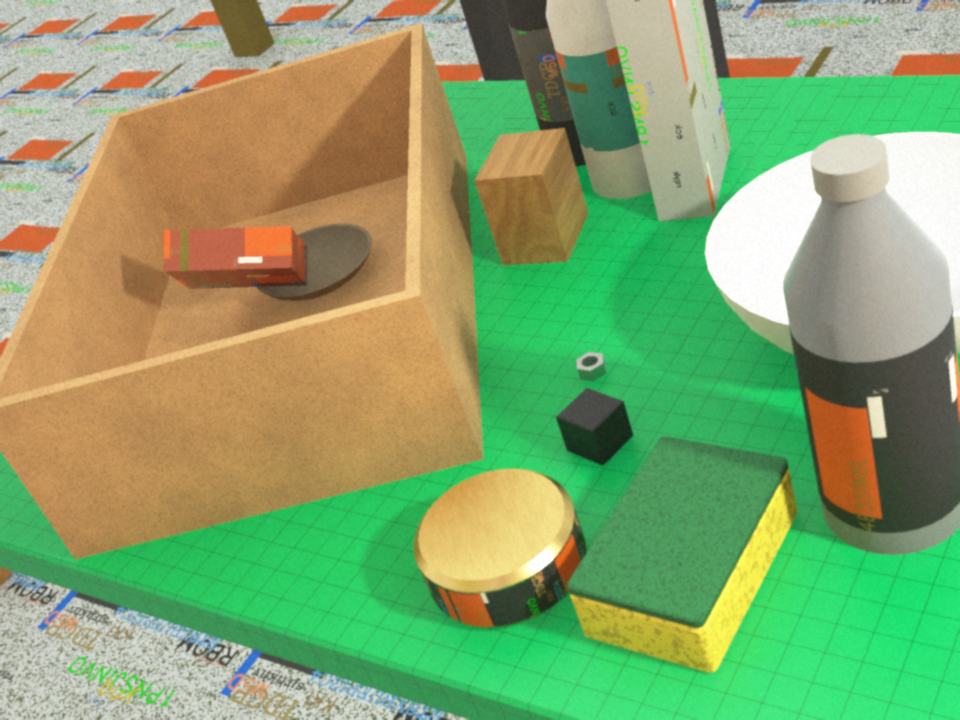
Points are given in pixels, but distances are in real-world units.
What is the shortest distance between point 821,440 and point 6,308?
99.09 inches

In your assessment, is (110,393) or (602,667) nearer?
(602,667)

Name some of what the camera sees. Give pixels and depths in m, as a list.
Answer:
- bottle (875,358): 0.526 m
- nut (591,366): 0.761 m

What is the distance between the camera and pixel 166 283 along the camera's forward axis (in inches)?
39.80

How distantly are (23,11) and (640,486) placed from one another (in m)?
4.594

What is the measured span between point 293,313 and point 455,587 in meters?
0.358

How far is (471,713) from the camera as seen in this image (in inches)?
24.46

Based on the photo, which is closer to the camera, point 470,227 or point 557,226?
point 557,226

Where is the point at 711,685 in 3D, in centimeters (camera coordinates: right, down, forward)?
(10.4, 14.6, 56.8)

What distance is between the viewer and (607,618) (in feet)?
1.926

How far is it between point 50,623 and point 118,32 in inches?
106.48

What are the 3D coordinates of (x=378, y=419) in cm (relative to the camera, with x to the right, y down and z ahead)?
(-5.7, 3.4, 71.5)

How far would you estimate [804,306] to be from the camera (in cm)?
53.1

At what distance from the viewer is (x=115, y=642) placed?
1836 mm

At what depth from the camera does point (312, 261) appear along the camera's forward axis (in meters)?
0.964

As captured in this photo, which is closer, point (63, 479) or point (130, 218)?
point (63, 479)

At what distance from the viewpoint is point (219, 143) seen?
1.018 metres

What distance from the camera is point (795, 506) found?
2.061 feet
